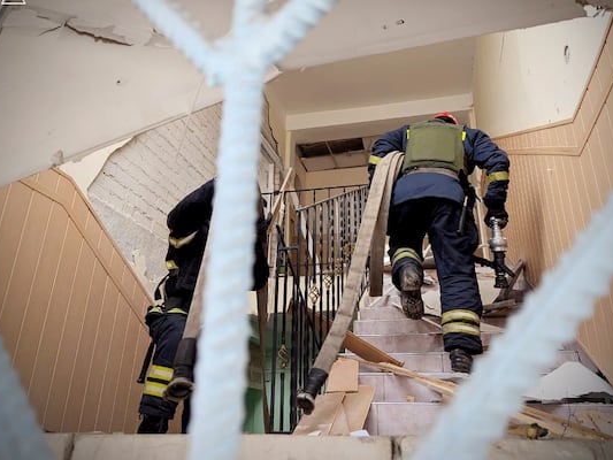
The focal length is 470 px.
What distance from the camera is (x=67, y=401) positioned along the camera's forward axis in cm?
281

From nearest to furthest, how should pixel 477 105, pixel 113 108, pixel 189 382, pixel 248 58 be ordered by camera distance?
pixel 248 58 < pixel 189 382 < pixel 113 108 < pixel 477 105

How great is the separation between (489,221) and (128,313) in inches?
105

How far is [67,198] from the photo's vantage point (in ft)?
9.93

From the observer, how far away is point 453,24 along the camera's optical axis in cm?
143

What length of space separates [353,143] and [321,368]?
8.27 meters

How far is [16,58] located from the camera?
1.34m

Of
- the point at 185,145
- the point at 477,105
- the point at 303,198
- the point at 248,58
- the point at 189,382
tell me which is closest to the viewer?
the point at 248,58

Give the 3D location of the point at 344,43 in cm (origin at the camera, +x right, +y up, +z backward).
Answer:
(12, 61, -152)

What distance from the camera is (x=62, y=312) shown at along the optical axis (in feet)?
9.39

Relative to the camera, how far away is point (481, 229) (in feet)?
21.5

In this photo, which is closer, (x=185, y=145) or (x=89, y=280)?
(x=89, y=280)

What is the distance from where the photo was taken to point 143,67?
1560 mm

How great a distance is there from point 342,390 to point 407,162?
53.2 inches

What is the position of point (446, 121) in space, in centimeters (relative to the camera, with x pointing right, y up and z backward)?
(92, 71, -304)

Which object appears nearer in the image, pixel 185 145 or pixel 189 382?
pixel 189 382

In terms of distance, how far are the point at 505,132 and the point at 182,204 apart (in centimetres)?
367

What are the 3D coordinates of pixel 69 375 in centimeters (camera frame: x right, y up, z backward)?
(-144, -88, -285)

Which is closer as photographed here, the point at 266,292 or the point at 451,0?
the point at 451,0

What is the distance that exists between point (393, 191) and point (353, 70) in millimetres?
5264

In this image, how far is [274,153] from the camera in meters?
7.62

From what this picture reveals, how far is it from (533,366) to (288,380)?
5.89 m

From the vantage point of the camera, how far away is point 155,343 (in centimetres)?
220
